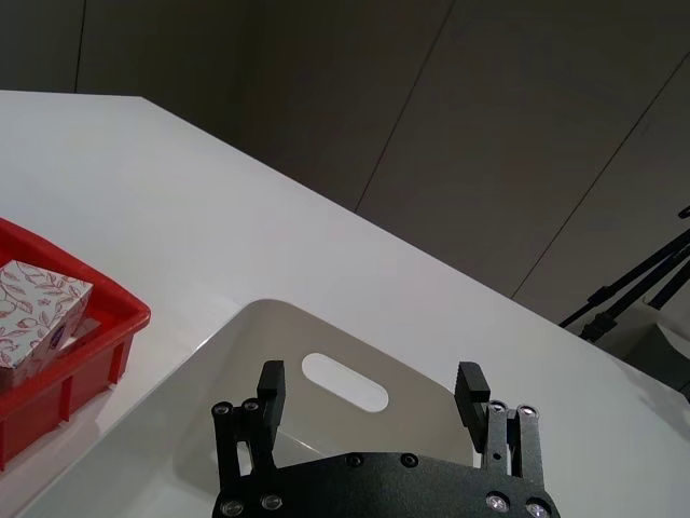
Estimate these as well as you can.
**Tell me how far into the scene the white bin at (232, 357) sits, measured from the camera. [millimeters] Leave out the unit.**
341

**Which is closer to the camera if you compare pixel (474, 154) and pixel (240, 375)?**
pixel (240, 375)

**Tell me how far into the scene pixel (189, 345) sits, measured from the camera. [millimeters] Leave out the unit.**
430

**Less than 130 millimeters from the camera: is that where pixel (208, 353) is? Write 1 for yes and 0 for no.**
0

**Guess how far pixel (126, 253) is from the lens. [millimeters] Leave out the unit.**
512

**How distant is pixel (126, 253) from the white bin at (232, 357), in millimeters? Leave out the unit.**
259

